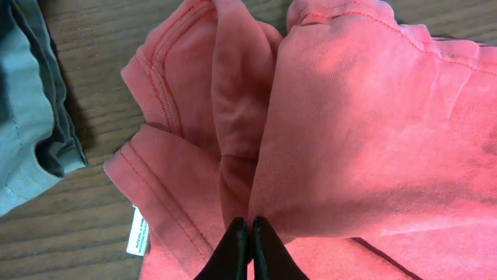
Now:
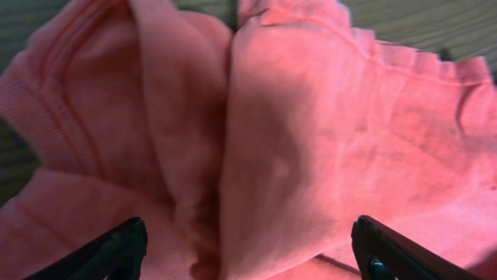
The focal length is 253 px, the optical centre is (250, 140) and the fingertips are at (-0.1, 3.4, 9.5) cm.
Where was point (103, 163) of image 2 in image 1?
[182, 125]
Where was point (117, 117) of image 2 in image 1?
[195, 93]
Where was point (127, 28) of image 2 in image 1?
[209, 29]
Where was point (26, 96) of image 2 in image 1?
[141, 74]
